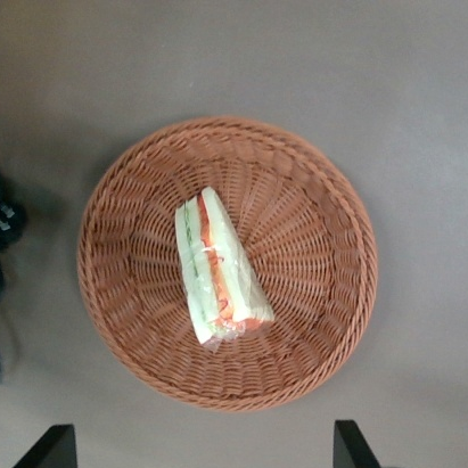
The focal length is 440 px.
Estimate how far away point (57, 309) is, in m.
0.514
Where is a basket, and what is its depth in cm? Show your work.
Location: (128, 343)
Edges: (78, 239), (376, 289)
Span in the image = √((376 − 78)² + (289 − 239)²) = 302 px
Real span ≈ 29.2 cm
Distance = focal length × real span / span in the image = 440 × 29.2 / 302 = 42.5 cm
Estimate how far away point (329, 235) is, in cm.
45.3
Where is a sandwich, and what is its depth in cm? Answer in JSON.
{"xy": [219, 272], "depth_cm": 38.1}
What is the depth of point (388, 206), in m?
0.449
